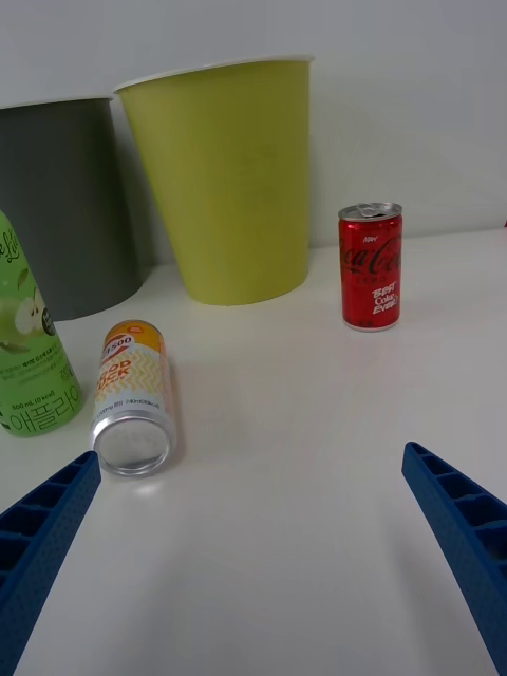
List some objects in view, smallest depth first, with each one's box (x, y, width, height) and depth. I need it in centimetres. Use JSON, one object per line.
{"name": "orange and white can", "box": [90, 320, 86, 155], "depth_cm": 24.6}
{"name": "green bottle", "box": [0, 211, 82, 226], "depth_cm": 30.3}
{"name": "red soda can", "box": [339, 203, 63, 129], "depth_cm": 33.1}
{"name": "yellow-green bin", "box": [116, 56, 196, 249], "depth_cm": 38.2}
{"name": "dark gray bin", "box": [0, 97, 142, 223], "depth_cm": 43.8}

